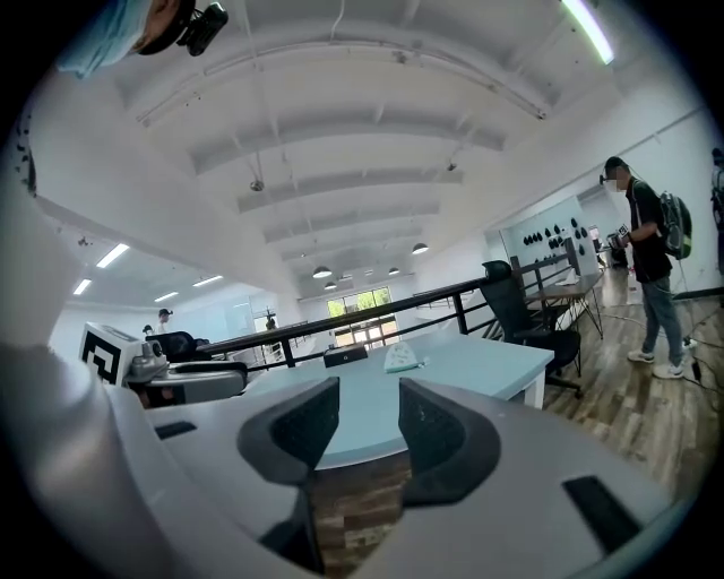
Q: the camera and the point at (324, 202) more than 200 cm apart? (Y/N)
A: Y.
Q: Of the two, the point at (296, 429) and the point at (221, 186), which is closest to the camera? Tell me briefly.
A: It's the point at (296, 429).
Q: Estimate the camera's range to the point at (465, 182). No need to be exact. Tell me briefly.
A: Close to 400 cm.
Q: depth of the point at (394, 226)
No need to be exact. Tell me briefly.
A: 569 cm from the camera.
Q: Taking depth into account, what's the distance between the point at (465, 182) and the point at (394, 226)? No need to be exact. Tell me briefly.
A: Straight line: 266 cm.
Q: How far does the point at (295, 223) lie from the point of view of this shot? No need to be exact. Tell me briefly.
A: I'd estimate 436 cm.
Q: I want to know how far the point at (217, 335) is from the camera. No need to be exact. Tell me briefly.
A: Roughly 429 cm from the viewpoint.
